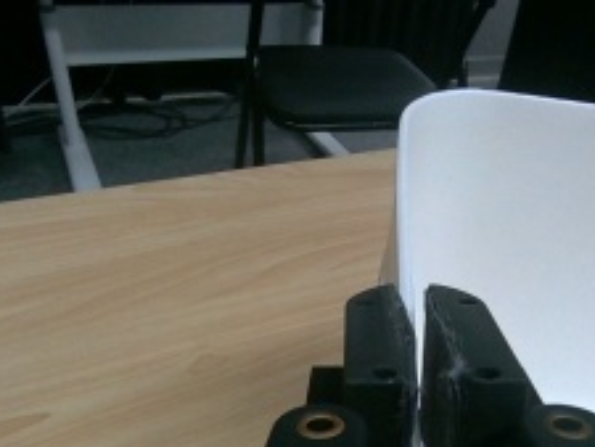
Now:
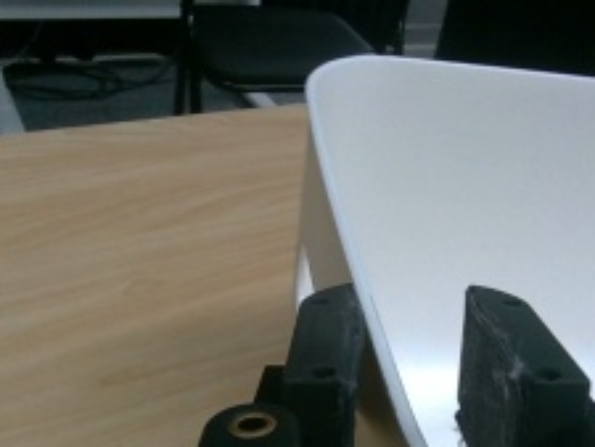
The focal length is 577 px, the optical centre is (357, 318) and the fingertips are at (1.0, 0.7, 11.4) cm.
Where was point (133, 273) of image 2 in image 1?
[198, 347]
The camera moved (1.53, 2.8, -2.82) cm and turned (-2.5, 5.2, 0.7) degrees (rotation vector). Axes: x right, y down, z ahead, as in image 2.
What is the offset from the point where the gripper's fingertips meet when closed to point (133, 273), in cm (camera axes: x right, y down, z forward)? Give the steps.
Match in image 1: (198, 347)
Lens distortion: small
With the camera's turn undone = (198, 347) rotated by (2.5, -5.2, -0.7) degrees = (141, 325)
Shift in y = 325 - 273 = 52 px
Pixels from centre = 325 - 318 = 7 px
Depth = (focal length · move down - pixels from centre · move ahead) / shift = (577 · 2.8 - 7 · (-2.82)) / 52 = (1615.6 - (-19.74)) / 52 = 1635.34 / 52 = 31.4 cm
Right of the camera = (x - centre x) · depth / focal length = (133 - 357) · 31.4 / 577 = -12.2 cm
Down from the camera = (y - centre y) · depth / focal length = (273 - 318) · 31.4 / 577 = -2.4 cm
Offset = (right, down, depth) - fingertips = (-12.2, -2.4, 31.4) - (1.0, 0.7, 11.4) = (-13.2, -3.1, 20.0) cm
Would closing now pinch that exact spot? no
